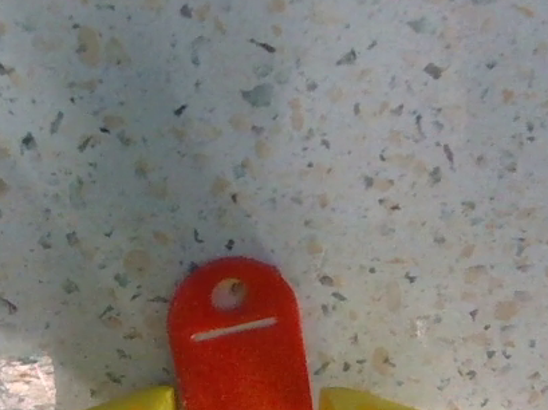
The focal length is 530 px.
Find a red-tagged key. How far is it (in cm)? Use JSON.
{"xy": [233, 326], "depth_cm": 8.3}
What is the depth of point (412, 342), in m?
0.094
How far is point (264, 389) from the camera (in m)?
0.086
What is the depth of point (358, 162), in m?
0.084
